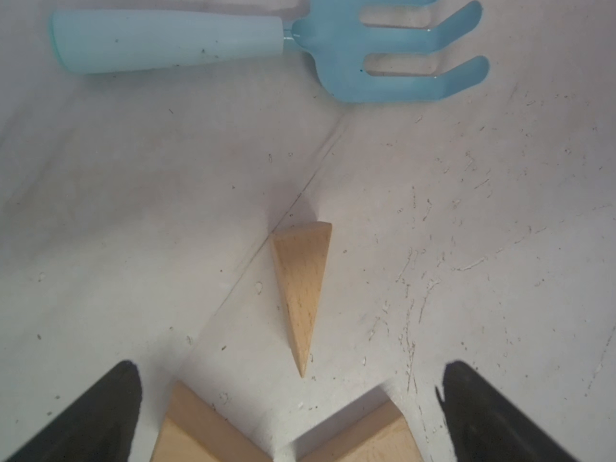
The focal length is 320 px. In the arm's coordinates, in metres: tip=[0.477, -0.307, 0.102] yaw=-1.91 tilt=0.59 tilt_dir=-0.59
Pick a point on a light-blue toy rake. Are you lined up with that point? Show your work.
Light-blue toy rake: pixel (103, 41)
Going straight down, the gripper lands at: (272, 315)
Error right in the image ≈ -0.077 m
Error up in the image ≈ 0.120 m
Image right, in the arm's axes = (cos(yaw), sin(yaw)) = (cos(-1.91), sin(-1.91)) = (-0.333, -0.943)
Image up, in the arm's axes = (-sin(yaw), cos(yaw)) = (0.943, -0.333)
Move = error right * image right + error up * image up = -0.077 * (-0.333, -0.943) + 0.120 * (0.943, -0.333) = (0.139, 0.033) m
Goal = tip + move = (0.477, -0.307) + (0.139, 0.033) = (0.616, -0.274) m
Length of the move = sqrt(0.139^2 + 0.033^2) = 0.143 m
Lined up (within 0.02 m)? 0.143 >= 0.02, so no
